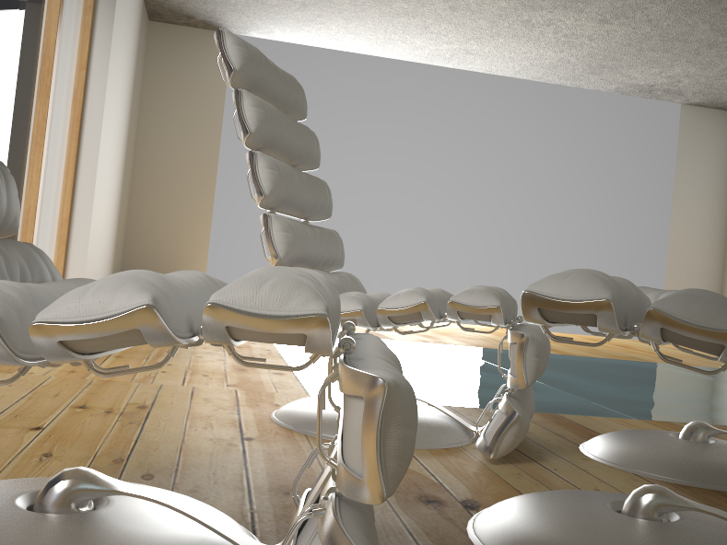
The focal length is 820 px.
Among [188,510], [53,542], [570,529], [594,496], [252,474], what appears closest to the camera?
[53,542]

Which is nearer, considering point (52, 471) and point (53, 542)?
point (53, 542)

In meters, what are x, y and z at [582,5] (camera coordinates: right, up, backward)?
(1.56, 1.90, -5.74)

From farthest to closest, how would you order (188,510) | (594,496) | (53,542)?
1. (594,496)
2. (188,510)
3. (53,542)

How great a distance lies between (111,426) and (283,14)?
5.45 m

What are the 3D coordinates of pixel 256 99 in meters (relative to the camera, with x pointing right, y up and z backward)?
(-0.27, 0.43, -2.02)

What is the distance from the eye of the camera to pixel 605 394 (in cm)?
336

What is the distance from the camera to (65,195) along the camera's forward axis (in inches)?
200

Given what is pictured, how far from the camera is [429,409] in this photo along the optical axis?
2178mm

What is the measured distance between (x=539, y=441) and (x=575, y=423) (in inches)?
16.4

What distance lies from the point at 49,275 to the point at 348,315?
816 millimetres

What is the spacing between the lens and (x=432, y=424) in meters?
2.03

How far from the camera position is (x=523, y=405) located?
1.97 m

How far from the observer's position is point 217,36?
2024mm

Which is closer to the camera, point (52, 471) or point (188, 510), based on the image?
point (188, 510)

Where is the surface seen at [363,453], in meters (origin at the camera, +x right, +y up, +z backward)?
(0.00, -0.18, -0.80)

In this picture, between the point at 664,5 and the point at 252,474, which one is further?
the point at 664,5

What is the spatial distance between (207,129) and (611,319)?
6689 millimetres

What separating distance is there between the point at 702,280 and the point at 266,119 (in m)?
7.34

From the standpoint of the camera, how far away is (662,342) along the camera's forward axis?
1.10 m

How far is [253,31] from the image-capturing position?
7.29 m

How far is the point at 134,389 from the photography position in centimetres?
235

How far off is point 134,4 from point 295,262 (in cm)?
477
